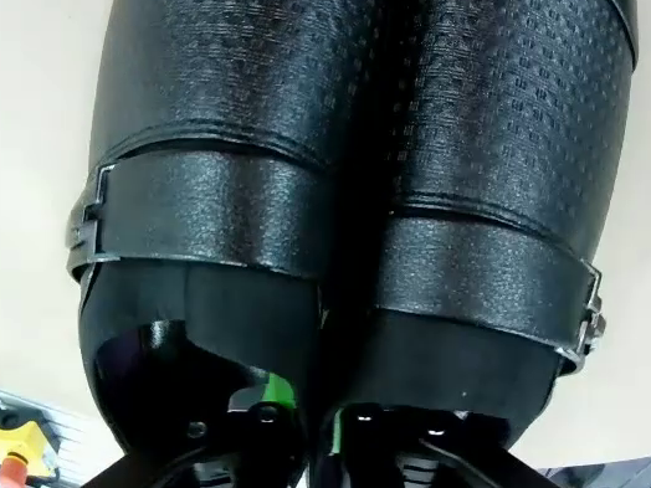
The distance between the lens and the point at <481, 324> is 96 millimetres.
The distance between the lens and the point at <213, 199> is 90 millimetres.
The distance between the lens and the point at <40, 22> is 136 millimetres.
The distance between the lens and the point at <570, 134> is 97 millimetres.
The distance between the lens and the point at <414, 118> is 103 millimetres.
